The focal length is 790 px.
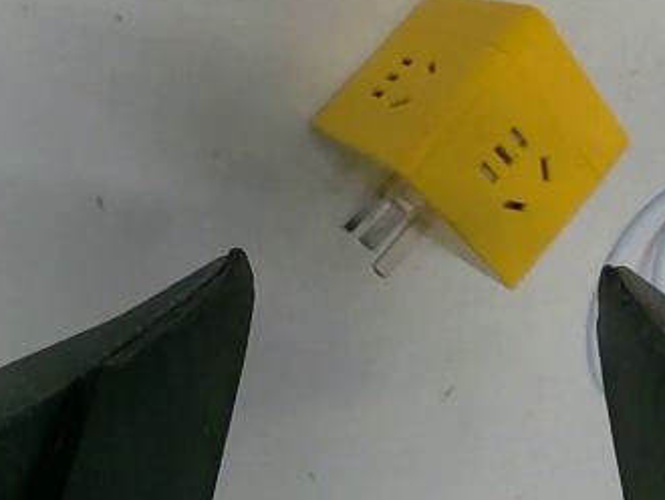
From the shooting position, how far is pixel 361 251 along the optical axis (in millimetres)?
268

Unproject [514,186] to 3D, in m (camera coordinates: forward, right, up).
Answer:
(0.211, 0.050, 0.017)

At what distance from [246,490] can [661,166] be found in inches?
8.08

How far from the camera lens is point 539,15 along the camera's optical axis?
0.20 metres

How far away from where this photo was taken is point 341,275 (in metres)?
0.27

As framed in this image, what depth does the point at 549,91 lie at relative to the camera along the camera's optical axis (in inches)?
8.11

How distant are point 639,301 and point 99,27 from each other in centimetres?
15.8

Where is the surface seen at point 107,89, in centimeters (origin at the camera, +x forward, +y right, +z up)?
(21.8, -5.9, 4.3)

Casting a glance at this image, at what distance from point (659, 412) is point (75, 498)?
72 millimetres

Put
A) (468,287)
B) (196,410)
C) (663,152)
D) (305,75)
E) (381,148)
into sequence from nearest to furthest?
(196,410), (381,148), (305,75), (468,287), (663,152)

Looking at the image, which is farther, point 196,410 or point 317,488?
point 317,488

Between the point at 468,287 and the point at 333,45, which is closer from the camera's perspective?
the point at 333,45

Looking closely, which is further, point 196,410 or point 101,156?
point 101,156

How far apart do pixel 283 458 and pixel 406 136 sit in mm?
134

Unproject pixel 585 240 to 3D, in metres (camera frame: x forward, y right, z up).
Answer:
(0.310, 0.102, 0.003)

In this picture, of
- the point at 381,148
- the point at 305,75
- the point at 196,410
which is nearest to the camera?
the point at 196,410

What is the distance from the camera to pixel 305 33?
234 millimetres

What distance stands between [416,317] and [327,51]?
10.2 centimetres

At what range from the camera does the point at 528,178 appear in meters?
0.21

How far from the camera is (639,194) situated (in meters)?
0.32

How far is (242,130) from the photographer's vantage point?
23.7cm

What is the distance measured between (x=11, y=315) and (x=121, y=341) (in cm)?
13.6

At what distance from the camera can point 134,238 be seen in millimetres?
235
